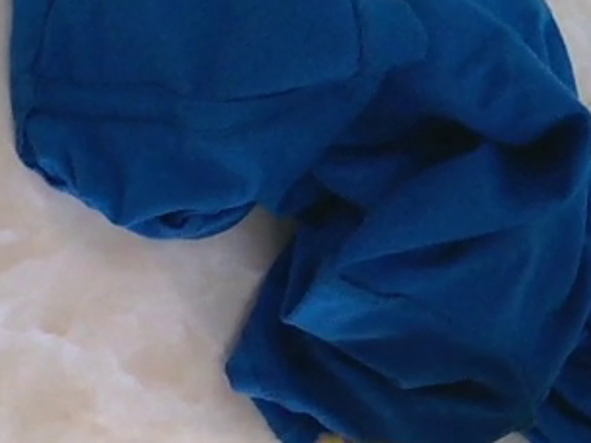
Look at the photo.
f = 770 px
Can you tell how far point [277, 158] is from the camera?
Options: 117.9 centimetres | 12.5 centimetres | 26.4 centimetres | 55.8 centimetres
26.4 centimetres
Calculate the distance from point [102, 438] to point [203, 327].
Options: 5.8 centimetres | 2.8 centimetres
5.8 centimetres
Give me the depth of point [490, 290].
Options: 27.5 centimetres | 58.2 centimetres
27.5 centimetres
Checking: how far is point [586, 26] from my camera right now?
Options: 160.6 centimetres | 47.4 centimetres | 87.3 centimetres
47.4 centimetres
